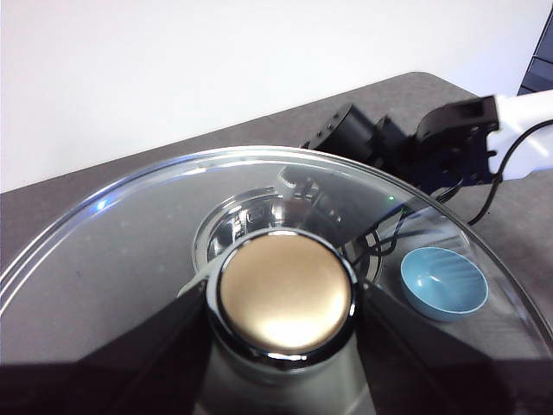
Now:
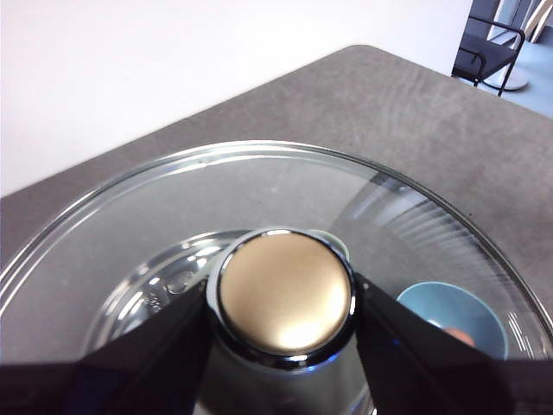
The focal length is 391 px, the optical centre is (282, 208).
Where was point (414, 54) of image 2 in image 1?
[474, 86]
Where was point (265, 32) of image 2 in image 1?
[338, 54]
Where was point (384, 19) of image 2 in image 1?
[446, 52]
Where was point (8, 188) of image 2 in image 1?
[131, 150]
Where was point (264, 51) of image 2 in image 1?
[335, 69]
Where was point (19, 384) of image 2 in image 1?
on the gripper
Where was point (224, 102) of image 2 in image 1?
[296, 107]
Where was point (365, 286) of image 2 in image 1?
on the gripper
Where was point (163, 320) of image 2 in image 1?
on the gripper
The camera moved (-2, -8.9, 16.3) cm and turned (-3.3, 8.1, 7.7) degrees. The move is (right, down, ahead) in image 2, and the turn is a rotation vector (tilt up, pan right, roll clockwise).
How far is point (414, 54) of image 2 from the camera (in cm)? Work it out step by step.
Match in image 1: (474, 86)
Lens distortion: small
Corrected for the turn = (474, 86) rotated by (3.3, -8.1, -7.7) degrees = (394, 48)
Disparity in x = 394 - 414 = -20 px
Pixels from centre = 394 - 282 = 112 px
Depth = (focal length × move right - pixels from centre × move ahead) / disparity = (391 × (-2) - 112 × 16.3) / (-20) = (-782 - 1825.6) / (-20) = -2607.6 / (-20) = 130.4 cm
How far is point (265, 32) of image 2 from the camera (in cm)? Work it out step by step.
Match in image 1: (338, 54)
Lens distortion: small
Corrected for the turn = (338, 54) rotated by (3.3, -8.1, -7.7) degrees = (260, 26)
Disparity in y = 26 - 32 = -6 px, too small to triangulate
Depth by eye ≈ 82.8 cm
